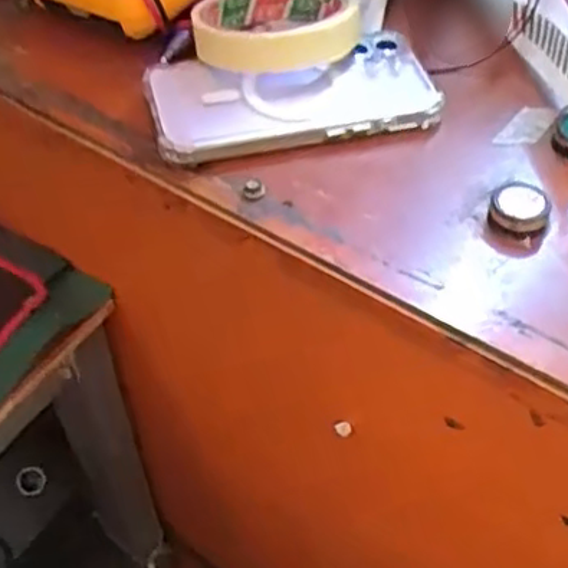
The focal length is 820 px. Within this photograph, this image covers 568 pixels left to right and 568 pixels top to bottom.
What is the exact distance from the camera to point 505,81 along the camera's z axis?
0.484 m

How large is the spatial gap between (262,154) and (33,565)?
453 mm

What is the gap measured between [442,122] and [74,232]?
0.250 m

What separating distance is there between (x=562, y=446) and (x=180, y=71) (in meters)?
0.283

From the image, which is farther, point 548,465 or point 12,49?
point 12,49

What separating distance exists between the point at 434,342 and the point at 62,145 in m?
0.239

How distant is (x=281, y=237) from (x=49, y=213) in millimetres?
219

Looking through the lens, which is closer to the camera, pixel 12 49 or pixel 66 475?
pixel 12 49

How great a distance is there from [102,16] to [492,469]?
33.4cm

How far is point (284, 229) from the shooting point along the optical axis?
0.404m

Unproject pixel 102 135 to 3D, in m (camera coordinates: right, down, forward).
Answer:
(-0.095, -0.078, 0.450)

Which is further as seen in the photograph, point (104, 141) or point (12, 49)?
point (12, 49)

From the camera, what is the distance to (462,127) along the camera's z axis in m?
0.457

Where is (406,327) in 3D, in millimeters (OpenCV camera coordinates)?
(56, 20, 370)

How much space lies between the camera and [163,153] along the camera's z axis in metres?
0.430

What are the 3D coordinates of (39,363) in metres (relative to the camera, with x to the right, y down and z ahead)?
(-0.150, 0.049, 0.525)

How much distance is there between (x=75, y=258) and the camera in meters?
0.570

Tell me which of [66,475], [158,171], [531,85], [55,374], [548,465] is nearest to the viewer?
[548,465]

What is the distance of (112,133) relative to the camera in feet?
1.485

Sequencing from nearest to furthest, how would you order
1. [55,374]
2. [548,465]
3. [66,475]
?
[548,465], [55,374], [66,475]

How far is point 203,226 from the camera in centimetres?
43.2

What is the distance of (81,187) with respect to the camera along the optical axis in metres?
0.497

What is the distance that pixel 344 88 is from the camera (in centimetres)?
45.8
